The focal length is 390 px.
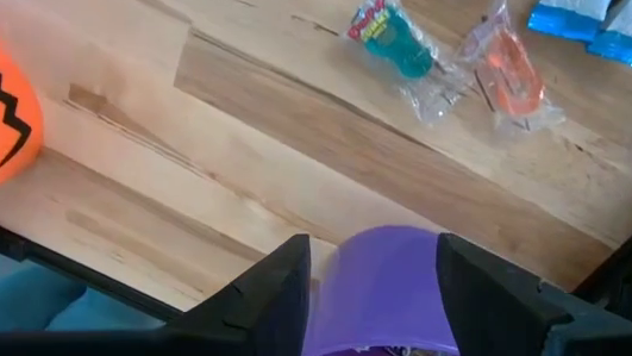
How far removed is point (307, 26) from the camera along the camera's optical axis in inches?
8.69

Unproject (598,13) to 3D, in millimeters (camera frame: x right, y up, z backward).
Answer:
(136, 79, -176)

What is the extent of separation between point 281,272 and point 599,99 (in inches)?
8.63

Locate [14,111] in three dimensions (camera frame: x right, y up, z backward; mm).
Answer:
(-190, 42, -257)

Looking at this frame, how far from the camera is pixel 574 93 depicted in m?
0.21

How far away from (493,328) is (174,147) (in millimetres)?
243

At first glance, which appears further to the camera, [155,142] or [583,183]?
[155,142]

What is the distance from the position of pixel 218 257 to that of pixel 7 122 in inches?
6.29

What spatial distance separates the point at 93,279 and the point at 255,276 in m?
0.32

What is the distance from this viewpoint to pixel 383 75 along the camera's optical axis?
0.22 metres

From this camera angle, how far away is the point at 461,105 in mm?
221

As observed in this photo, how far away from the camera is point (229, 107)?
0.25 metres

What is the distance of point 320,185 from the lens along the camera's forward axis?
26.2cm

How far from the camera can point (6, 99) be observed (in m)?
0.25

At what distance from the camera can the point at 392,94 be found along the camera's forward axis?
0.23 metres

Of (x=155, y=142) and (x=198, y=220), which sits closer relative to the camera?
(x=155, y=142)

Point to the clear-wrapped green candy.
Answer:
(394, 29)

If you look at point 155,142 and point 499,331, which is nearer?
point 499,331
